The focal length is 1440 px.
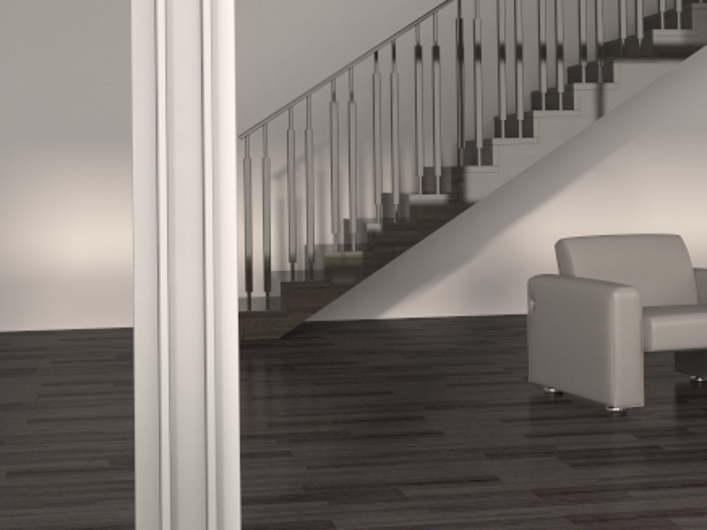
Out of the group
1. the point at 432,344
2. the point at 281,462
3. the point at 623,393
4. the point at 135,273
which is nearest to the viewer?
the point at 135,273

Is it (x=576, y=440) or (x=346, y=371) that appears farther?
(x=346, y=371)

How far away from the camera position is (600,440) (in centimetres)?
554

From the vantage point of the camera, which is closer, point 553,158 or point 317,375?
point 317,375

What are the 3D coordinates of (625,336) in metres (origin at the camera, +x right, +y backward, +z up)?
(1.14, -6.05, -0.30)

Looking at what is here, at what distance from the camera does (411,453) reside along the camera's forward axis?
537cm

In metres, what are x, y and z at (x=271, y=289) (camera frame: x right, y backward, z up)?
(-0.54, -9.59, -0.16)

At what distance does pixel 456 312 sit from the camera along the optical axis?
33.6 ft

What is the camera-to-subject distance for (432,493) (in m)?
4.70

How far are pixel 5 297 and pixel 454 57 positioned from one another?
350 centimetres

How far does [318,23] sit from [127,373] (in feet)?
11.1

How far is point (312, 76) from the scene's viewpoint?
9972 mm

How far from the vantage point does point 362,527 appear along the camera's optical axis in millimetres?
4281

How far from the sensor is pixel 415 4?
10056 millimetres

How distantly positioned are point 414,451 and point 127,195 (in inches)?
193

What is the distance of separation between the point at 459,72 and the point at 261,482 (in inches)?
187

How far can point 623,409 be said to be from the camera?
6157 mm

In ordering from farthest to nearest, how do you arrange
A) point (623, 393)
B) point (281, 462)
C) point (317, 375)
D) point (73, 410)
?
point (317, 375) > point (73, 410) > point (623, 393) > point (281, 462)

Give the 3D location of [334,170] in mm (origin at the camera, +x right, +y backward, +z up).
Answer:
(-117, -9042, 593)

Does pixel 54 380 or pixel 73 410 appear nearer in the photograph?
pixel 73 410

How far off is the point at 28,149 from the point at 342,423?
4.51 meters

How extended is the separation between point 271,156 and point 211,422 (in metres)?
6.87

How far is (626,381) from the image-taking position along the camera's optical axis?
19.9 ft
